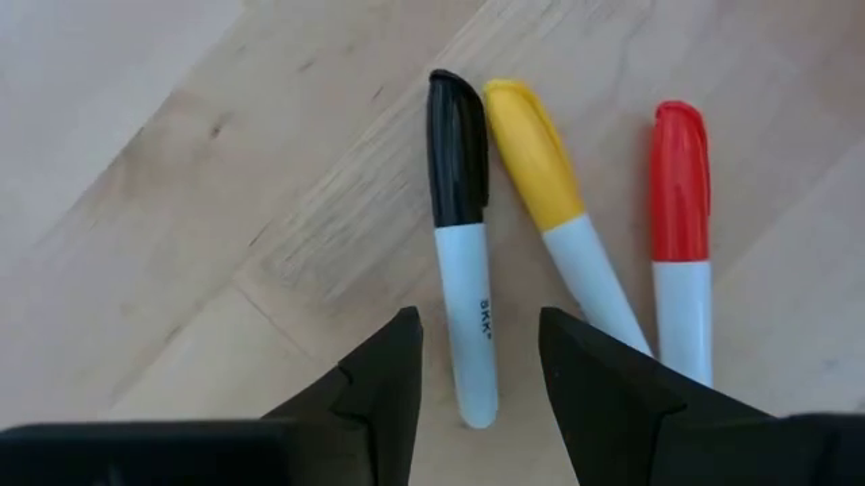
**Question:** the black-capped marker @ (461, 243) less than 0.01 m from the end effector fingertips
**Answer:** No.

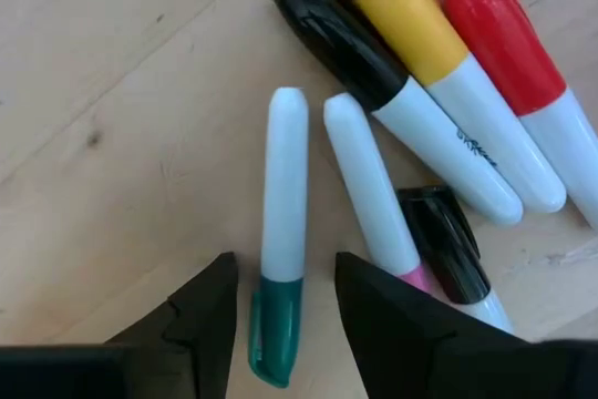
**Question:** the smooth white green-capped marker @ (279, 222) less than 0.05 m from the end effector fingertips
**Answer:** Yes.

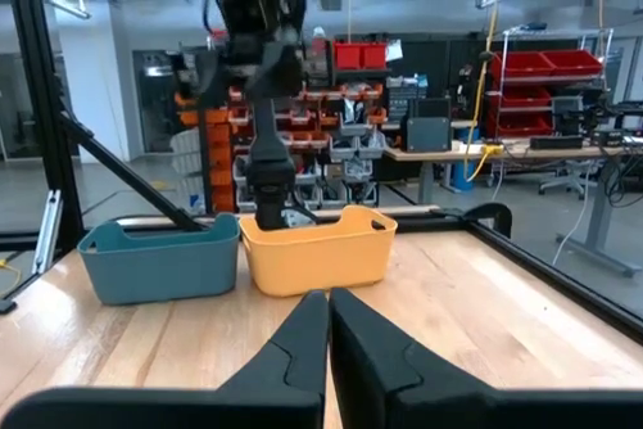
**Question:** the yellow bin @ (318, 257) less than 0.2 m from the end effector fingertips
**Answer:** No.

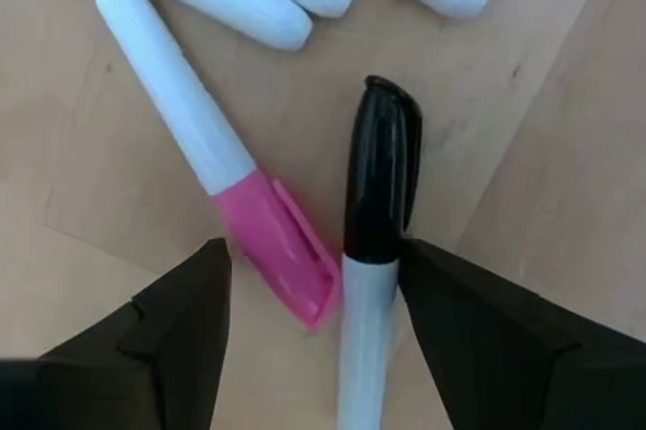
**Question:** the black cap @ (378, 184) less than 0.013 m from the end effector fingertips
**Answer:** No.

